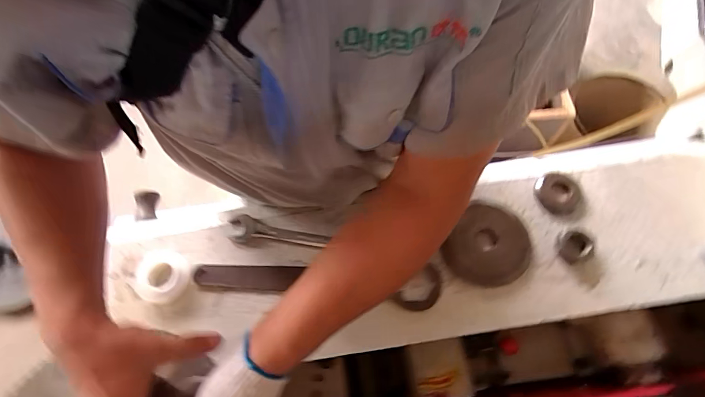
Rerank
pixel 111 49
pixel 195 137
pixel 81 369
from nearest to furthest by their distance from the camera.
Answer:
1. pixel 111 49
2. pixel 195 137
3. pixel 81 369

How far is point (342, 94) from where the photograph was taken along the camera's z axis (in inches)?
10.27

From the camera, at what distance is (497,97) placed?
27.8 centimetres

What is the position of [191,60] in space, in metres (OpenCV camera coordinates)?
(-0.105, -0.090, 0.243)

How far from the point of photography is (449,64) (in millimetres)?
247

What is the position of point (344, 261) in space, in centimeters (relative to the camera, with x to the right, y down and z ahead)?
(-0.8, 6.2, 36.6)

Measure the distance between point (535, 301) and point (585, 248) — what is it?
0.334 ft

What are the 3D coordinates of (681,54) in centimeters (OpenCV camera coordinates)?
(55.6, -24.3, 63.1)

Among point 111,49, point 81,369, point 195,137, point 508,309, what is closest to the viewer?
point 111,49

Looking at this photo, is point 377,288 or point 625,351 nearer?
point 377,288

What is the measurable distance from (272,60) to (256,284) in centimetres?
38.0

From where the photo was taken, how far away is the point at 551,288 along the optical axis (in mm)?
519

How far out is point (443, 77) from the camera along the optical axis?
25.7cm

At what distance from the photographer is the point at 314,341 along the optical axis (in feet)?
1.149

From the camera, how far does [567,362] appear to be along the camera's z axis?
648 mm

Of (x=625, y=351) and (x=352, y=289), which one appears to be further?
(x=625, y=351)

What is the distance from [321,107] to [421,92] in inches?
2.90

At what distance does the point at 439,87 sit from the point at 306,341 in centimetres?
25.1

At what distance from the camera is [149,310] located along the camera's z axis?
521 millimetres

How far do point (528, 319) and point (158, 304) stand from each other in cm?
50.8

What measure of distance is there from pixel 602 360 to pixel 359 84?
0.582 metres

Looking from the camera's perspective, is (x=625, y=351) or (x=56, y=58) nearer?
(x=56, y=58)

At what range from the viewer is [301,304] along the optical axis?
0.362 metres
